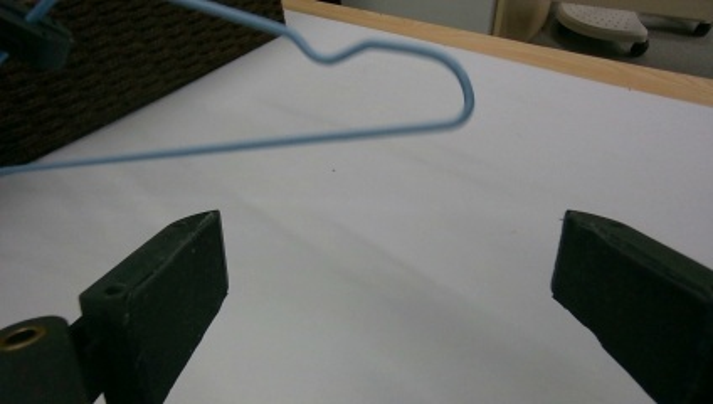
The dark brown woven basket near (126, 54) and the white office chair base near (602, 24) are 1703 millimeters apart.
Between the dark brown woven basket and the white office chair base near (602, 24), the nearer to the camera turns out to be the dark brown woven basket.
